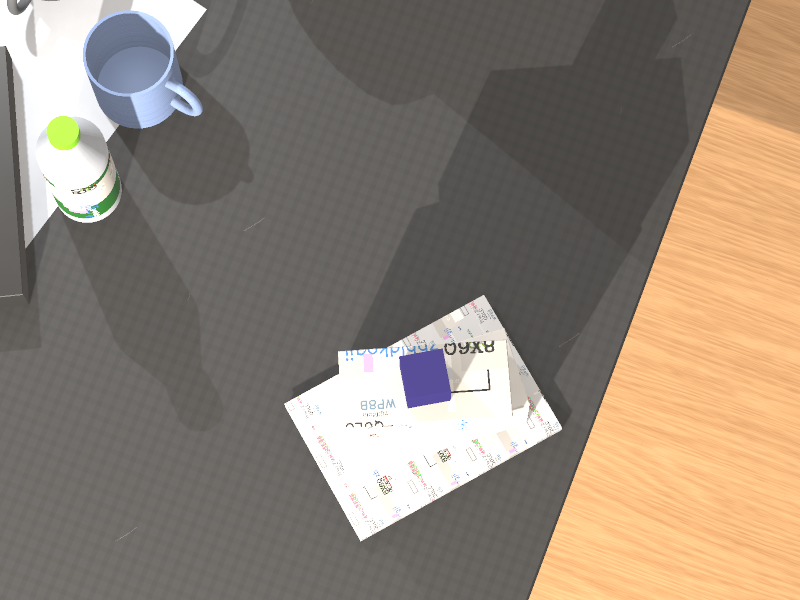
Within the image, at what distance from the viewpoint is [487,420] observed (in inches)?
94.52

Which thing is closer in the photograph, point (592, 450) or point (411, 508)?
point (411, 508)

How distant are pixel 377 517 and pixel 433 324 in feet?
0.651

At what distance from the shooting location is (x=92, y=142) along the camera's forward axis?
246.1 cm

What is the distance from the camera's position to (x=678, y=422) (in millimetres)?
3277

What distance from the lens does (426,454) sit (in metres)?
2.524

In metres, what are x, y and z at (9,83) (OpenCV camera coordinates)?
(-0.388, -0.215, 2.600)

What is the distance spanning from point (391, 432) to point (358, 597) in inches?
7.17

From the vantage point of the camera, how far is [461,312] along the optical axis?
256.0cm

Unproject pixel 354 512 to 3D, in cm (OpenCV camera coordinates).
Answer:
(-4.4, 20.4, 251.1)

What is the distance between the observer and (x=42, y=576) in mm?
2509

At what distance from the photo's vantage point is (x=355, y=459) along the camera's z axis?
2.442m

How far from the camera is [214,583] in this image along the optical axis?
2.505m

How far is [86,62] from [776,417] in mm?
1137

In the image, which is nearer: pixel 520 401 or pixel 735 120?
pixel 520 401

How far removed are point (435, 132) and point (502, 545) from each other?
0.422 metres

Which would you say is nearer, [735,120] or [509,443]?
[509,443]
